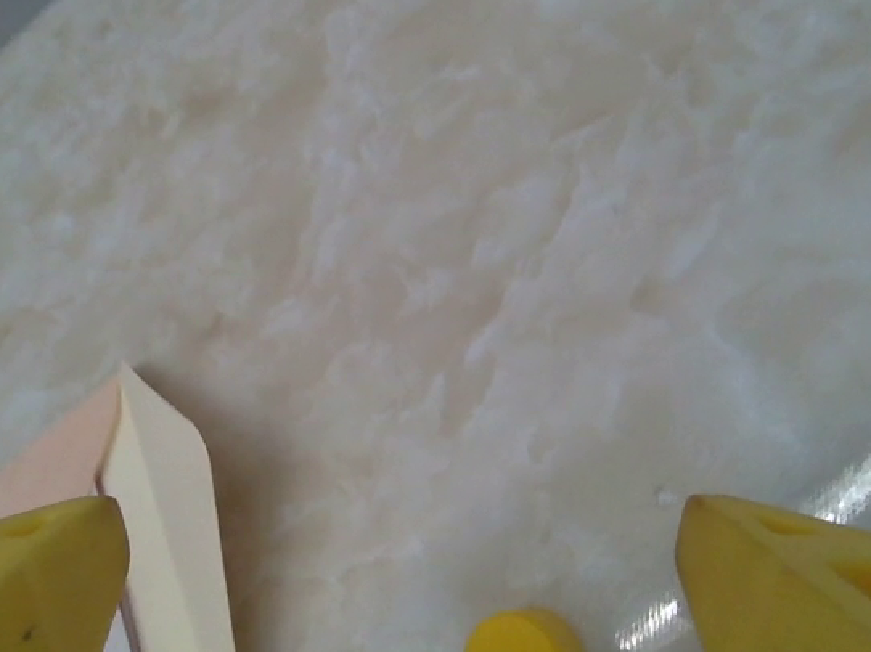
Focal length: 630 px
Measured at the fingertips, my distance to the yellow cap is 3.2 in.
